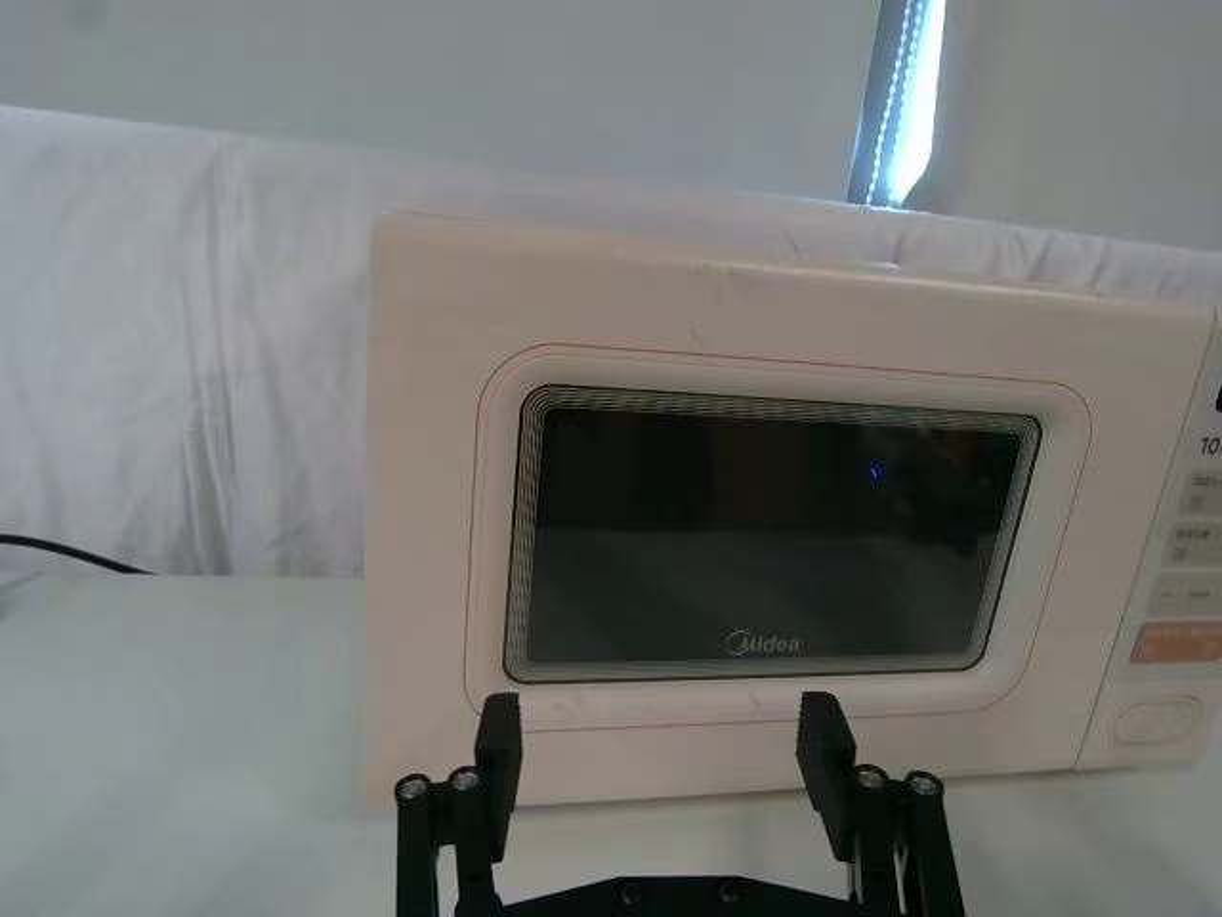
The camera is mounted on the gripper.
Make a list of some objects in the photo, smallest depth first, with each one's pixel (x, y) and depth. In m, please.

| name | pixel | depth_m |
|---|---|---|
| pink microwave oven | [657, 497] | 0.304 |
| white cloth | [184, 312] | 0.547 |

